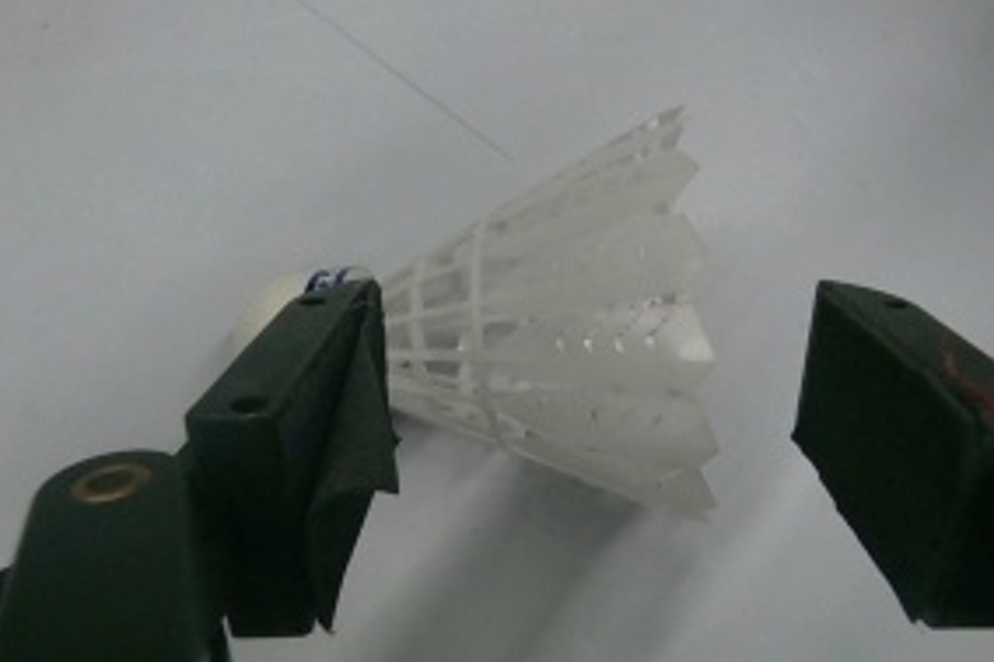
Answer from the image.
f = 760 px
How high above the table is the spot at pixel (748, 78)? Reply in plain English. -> The spot at pixel (748, 78) is 0.0 cm above the table.
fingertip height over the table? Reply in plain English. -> To bring its tips level with the table, the hand must descend 4.1 cm.
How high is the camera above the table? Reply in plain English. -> The camera is 14.2 cm above the table.
